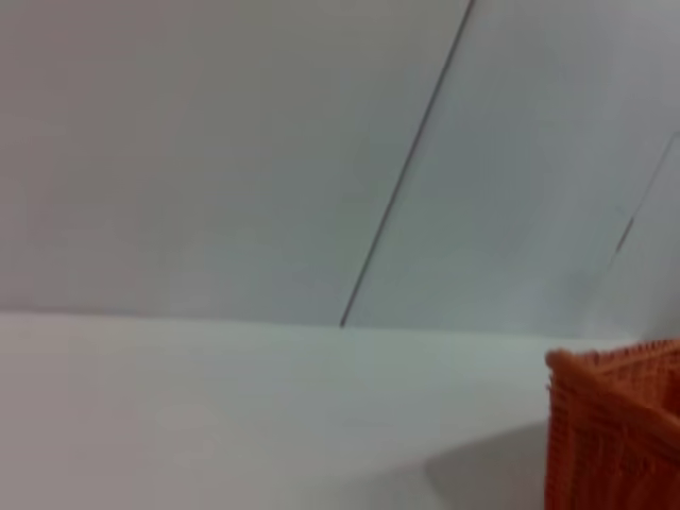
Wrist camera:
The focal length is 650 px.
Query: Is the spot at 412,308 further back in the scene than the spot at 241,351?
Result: yes
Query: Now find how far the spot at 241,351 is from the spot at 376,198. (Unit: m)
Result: 0.16 metres
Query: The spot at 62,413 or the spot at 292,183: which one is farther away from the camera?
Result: the spot at 292,183
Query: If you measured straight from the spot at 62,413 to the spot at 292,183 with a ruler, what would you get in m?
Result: 0.21 metres
